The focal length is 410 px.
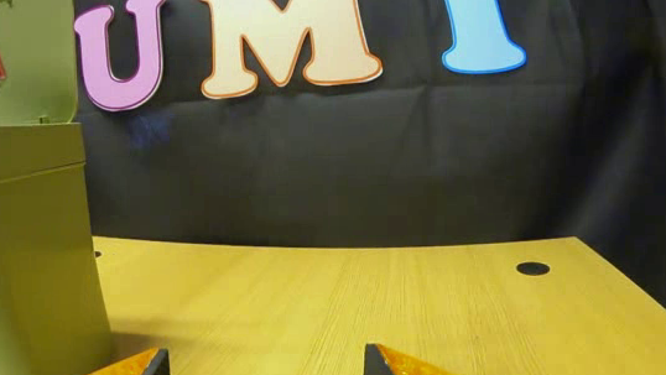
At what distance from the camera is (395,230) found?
0.813 metres

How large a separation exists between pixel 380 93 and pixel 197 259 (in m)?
0.540

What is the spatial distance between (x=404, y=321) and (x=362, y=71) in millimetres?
527

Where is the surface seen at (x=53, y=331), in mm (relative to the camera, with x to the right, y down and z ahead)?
(-239, 149, 259)

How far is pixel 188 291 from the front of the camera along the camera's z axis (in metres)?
0.621

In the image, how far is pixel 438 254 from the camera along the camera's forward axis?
2.507 ft

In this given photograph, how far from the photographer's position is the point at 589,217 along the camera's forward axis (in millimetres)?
743

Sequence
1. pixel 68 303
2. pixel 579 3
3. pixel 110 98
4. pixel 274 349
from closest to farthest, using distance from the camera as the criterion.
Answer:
pixel 68 303 → pixel 274 349 → pixel 579 3 → pixel 110 98

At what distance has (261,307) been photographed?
56.7 centimetres

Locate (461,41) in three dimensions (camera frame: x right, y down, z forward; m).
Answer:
(0.263, -0.321, 0.701)

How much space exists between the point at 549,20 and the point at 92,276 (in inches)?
36.33

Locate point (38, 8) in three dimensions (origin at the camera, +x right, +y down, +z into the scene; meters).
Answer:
(-0.336, -0.243, 0.317)

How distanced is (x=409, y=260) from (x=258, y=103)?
476 millimetres

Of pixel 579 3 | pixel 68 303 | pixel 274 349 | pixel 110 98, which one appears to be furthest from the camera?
pixel 110 98

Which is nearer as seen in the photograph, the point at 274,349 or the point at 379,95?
the point at 274,349

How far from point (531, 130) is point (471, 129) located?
0.133 metres

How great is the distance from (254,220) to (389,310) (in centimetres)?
43.0

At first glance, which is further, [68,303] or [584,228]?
[584,228]

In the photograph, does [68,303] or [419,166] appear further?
[419,166]

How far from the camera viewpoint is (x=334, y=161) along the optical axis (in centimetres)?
80.0

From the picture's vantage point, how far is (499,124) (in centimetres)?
72.3

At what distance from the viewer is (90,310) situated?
0.335 metres

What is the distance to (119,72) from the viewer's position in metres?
0.843
